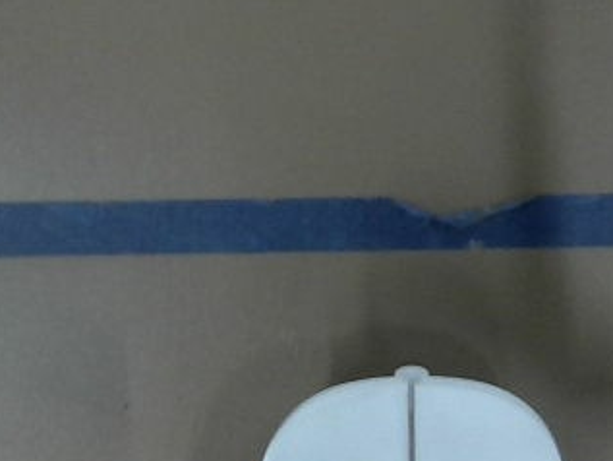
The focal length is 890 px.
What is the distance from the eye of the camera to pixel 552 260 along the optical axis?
6.27 inches

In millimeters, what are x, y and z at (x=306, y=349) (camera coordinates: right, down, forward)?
(0, 22, 169)

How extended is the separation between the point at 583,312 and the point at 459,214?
30 millimetres

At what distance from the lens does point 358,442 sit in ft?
0.508

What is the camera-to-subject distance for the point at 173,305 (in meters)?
0.170

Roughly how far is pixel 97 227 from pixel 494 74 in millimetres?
76

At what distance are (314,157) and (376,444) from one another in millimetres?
51

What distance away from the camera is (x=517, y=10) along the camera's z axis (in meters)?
0.149

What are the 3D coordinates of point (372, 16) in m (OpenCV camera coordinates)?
(0.011, -0.037, 0.152)

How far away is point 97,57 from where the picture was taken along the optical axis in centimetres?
16.0

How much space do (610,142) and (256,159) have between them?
63 mm

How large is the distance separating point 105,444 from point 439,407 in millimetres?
66

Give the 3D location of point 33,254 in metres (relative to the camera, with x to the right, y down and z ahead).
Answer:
(-0.049, 0.004, 0.170)

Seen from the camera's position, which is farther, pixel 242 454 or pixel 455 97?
pixel 242 454

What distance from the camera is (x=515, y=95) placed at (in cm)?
15.2

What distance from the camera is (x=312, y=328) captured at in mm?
168

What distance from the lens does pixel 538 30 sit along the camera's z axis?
149mm

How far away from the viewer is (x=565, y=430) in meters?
0.167

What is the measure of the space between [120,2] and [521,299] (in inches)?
3.46
